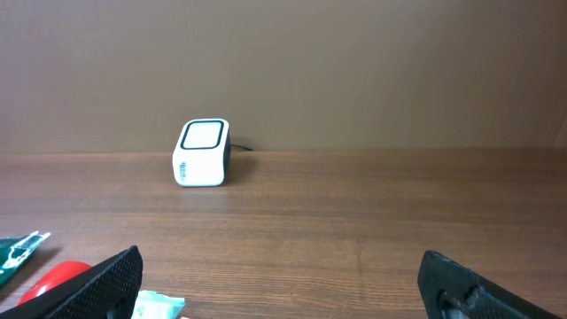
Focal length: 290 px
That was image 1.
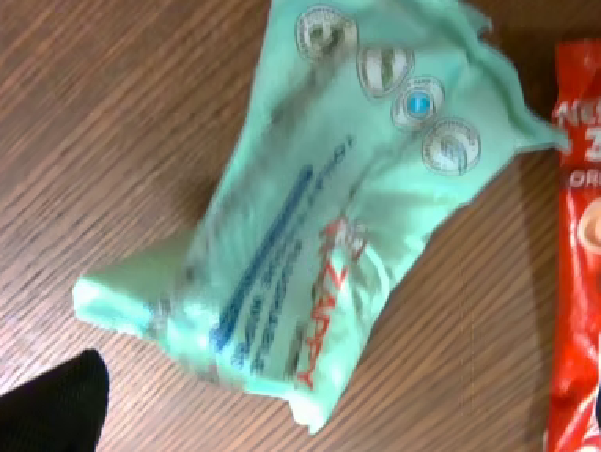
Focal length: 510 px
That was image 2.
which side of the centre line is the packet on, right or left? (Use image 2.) Right.
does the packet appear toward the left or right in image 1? Left.
